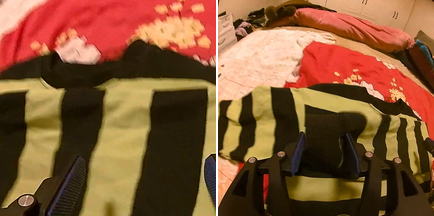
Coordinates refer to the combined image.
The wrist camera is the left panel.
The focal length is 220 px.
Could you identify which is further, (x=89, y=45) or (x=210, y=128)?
(x=89, y=45)

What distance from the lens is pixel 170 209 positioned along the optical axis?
123 millimetres

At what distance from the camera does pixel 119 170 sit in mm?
159

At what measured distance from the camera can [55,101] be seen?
213 mm

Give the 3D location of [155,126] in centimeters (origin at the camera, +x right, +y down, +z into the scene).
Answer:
(3.6, 1.4, 16.4)

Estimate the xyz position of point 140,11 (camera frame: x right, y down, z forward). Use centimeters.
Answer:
(4.4, -14.0, 28.9)

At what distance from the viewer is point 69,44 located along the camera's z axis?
31.7cm

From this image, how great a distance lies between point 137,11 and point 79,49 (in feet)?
0.330

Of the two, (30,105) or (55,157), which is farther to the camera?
(30,105)

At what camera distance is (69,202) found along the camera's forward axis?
9.4 cm

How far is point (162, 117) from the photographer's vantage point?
0.163 m

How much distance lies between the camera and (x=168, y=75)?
0.606ft

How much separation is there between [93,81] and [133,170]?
111 mm

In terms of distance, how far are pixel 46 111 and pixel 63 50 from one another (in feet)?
0.441

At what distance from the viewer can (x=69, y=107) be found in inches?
8.21
